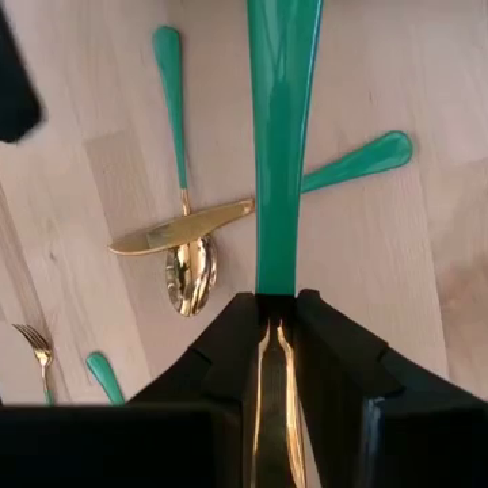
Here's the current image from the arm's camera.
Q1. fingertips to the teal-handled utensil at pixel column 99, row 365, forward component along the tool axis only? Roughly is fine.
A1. 23 cm in the pointing direction.

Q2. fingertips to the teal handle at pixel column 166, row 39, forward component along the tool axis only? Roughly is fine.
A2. 24 cm in the pointing direction.

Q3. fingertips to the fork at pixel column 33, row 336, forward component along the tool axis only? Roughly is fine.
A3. 26 cm in the pointing direction.

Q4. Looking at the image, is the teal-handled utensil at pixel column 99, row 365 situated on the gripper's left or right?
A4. Left for the teal-handled utensil at pixel column 99, row 365.

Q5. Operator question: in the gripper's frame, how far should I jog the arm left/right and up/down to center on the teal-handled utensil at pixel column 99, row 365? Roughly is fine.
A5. The gripper should go 13 cm left and 18 cm down.

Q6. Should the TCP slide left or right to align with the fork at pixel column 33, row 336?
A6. Left, as far as I can tell.

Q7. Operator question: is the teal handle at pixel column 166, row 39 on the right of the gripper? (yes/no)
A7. no

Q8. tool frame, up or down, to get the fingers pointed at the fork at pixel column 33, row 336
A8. In the gripper's own frame, the vertical direction toward the fork at pixel column 33, row 336 is down.

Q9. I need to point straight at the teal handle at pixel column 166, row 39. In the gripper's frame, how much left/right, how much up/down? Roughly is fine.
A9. To center the teal handle at pixel column 166, row 39 on the tool axis, the gripper moves 6 cm left and 8 cm up.

